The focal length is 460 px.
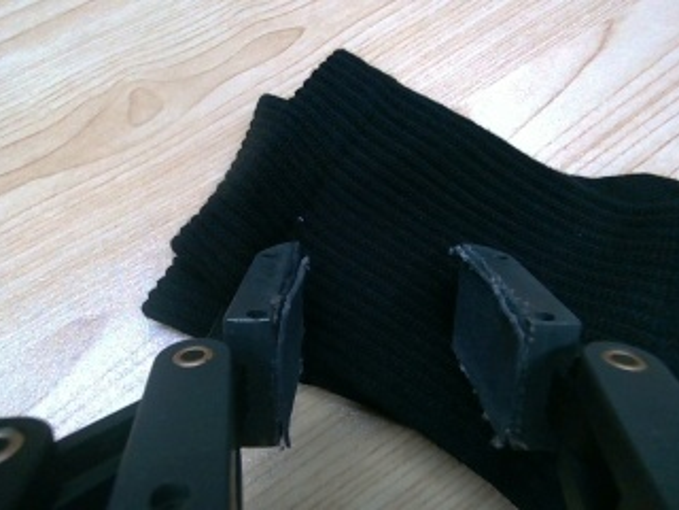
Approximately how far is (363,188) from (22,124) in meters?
0.113

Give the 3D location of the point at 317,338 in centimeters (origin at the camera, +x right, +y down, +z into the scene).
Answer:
(-0.5, 1.7, 9.4)

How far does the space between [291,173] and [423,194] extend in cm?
3.1

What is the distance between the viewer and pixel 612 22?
153 mm

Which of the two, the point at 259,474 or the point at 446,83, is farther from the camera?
the point at 446,83

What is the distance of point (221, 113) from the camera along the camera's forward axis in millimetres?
141

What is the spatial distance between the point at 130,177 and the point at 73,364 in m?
0.054

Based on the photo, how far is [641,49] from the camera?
0.485ft

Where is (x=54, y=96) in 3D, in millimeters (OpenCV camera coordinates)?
(-92, -51, 146)

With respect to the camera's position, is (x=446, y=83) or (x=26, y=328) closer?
(x=26, y=328)

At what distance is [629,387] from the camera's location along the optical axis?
0.060 meters

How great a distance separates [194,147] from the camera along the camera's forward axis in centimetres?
13.6

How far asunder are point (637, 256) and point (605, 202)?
1.4 centimetres

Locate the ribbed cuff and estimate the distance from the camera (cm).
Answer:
[395,181], 10.7 cm

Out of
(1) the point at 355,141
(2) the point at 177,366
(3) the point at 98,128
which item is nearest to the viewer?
(2) the point at 177,366

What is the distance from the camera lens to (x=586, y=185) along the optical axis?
0.360ft

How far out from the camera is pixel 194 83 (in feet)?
0.480

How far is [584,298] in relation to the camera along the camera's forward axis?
0.097 metres
